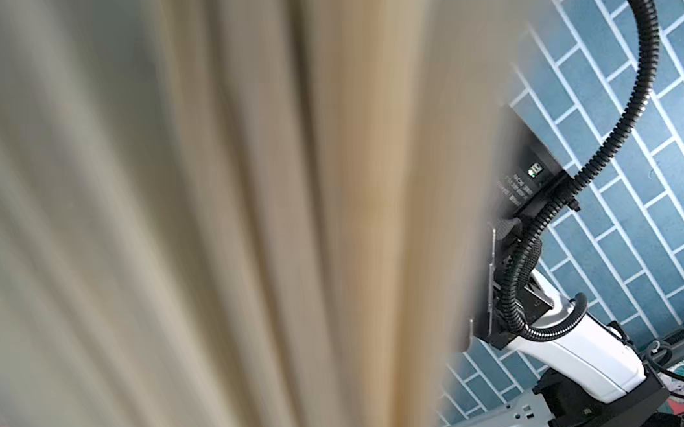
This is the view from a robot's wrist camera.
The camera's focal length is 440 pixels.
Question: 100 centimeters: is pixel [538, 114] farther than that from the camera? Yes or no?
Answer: no

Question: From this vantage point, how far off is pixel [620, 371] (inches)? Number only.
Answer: 14.2

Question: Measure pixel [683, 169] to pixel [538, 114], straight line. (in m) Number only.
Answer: 0.231

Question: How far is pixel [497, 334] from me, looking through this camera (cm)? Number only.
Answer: 28.5

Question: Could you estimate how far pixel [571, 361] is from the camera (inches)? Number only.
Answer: 13.5

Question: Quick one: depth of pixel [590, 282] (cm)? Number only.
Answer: 71.8

